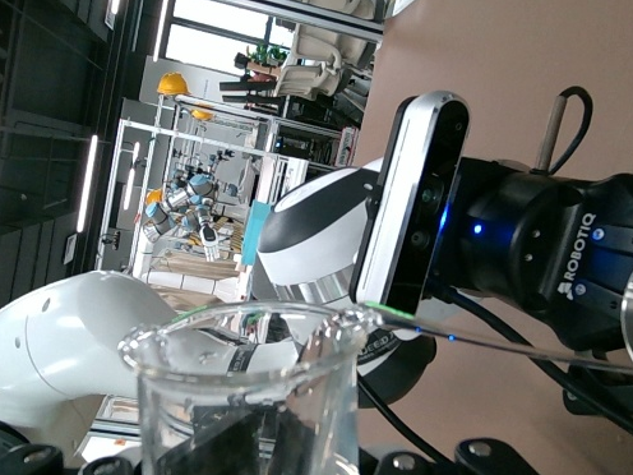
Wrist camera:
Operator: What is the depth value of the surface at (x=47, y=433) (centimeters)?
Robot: 45.2
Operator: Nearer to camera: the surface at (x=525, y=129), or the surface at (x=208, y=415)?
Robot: surface at (x=208, y=415)
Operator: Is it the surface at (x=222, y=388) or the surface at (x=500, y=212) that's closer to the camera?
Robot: surface at (x=222, y=388)
